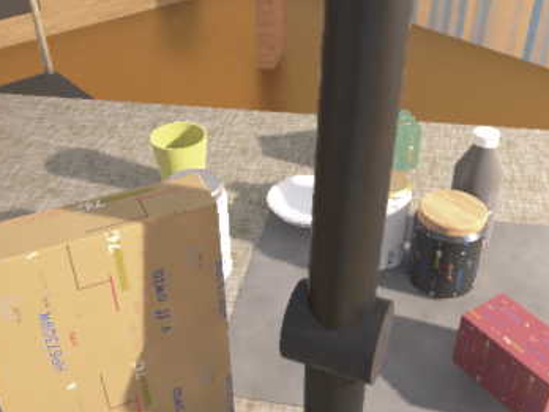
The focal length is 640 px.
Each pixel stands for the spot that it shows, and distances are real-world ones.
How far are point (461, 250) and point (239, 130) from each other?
1.776 feet

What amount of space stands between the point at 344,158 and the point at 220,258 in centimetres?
16.6

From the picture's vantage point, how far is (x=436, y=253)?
76.3 cm

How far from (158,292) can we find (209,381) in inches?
5.07

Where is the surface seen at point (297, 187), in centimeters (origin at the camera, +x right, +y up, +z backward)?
(3.5, 2.9, -98.7)

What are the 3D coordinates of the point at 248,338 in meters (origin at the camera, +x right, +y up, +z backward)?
(-0.031, -0.156, -0.754)

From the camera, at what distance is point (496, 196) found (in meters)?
0.822

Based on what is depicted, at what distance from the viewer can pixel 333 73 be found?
0.379m

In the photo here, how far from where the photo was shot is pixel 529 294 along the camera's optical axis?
0.810 meters

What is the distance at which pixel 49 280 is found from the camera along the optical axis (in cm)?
46.2

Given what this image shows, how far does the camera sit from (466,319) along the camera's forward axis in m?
0.678

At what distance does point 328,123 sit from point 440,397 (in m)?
0.408

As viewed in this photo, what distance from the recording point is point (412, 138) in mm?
1021

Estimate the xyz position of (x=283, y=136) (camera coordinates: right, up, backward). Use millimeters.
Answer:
(15, 124, -1152)

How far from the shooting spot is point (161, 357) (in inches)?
21.75

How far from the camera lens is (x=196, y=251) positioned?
1.662ft
